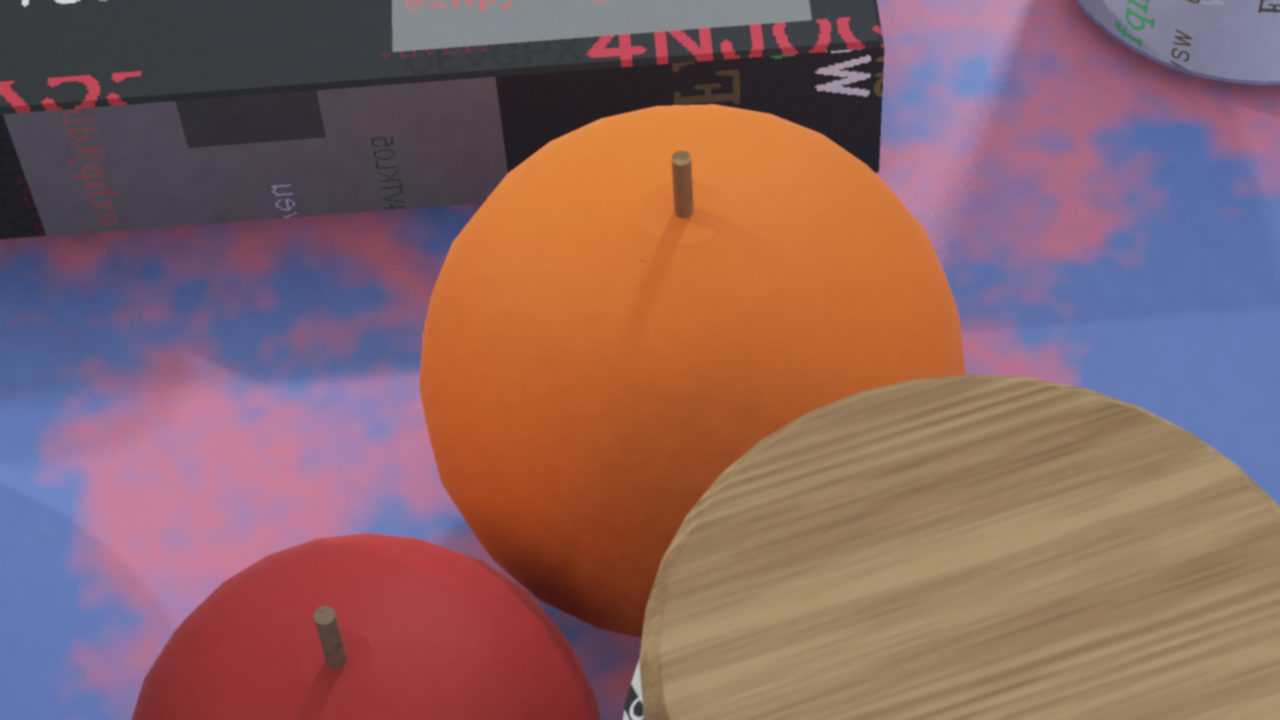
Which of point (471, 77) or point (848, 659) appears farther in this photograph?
point (471, 77)

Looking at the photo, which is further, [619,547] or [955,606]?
[619,547]

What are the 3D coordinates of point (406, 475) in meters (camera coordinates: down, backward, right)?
(0.018, -0.387, -0.035)

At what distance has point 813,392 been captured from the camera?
1.047 feet

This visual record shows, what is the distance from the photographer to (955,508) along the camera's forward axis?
240mm

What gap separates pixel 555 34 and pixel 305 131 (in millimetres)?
42

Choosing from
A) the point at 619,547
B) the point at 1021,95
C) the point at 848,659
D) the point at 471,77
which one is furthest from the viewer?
the point at 1021,95

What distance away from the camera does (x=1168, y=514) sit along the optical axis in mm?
238

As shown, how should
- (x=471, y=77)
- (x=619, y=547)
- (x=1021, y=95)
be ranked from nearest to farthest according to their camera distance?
1. (x=619, y=547)
2. (x=471, y=77)
3. (x=1021, y=95)

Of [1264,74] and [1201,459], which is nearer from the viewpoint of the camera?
[1201,459]

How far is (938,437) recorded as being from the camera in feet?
0.803

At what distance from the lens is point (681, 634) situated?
233 mm

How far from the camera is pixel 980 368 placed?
394mm

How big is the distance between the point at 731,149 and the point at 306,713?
0.093m

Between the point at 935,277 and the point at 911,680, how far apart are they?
0.389 ft

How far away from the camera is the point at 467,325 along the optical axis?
332 mm

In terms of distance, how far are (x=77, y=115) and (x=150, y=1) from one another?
0.024 m

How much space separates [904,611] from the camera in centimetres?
23.3

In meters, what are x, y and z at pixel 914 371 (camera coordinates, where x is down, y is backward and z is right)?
(0.001, -0.329, 0.035)

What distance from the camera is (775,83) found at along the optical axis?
40.0 centimetres

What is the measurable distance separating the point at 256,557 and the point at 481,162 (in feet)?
0.248

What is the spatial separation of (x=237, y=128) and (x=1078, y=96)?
0.459 feet

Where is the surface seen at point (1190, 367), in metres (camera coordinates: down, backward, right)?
(0.001, -0.393, 0.085)
